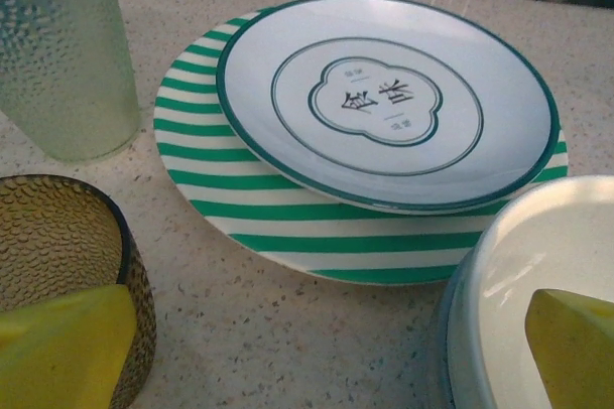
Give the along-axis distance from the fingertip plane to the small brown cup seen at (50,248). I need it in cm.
3.6 cm
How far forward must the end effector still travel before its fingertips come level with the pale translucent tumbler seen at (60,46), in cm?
10.7 cm
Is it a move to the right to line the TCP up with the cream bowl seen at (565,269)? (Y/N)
Y
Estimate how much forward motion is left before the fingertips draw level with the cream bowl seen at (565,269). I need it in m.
0.047 m
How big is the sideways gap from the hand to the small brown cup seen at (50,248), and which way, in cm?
9.5 cm left
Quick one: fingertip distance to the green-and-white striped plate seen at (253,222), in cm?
9.8 cm
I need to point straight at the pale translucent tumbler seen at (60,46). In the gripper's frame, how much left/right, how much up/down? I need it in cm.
11.9 cm left, 4.2 cm up
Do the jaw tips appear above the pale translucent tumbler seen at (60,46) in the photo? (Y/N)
N
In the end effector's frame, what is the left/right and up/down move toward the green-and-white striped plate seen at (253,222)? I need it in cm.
3.5 cm left, 3.4 cm down
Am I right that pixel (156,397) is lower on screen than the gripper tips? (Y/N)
Y
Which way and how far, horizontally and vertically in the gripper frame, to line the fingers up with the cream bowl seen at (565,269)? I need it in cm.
8.9 cm right, 2.8 cm down
